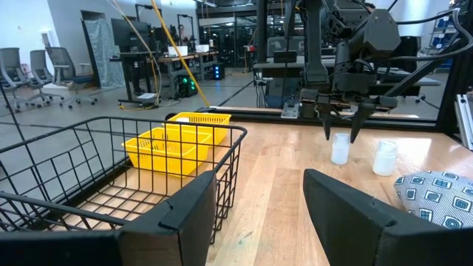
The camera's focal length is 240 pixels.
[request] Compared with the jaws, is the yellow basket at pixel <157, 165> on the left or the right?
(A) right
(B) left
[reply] B
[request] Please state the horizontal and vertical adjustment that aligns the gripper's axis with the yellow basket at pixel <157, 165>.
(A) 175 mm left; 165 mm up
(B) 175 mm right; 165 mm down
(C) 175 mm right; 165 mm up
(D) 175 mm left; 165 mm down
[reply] D
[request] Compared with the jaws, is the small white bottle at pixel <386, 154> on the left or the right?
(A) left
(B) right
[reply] B
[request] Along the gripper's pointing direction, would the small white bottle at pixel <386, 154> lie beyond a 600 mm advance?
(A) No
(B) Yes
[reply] A
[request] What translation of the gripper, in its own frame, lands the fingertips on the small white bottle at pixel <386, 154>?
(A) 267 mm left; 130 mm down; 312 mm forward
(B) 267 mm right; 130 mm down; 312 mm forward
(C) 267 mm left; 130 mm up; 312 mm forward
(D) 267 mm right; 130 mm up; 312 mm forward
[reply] B
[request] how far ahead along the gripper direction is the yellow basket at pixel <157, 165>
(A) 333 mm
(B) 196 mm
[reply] A
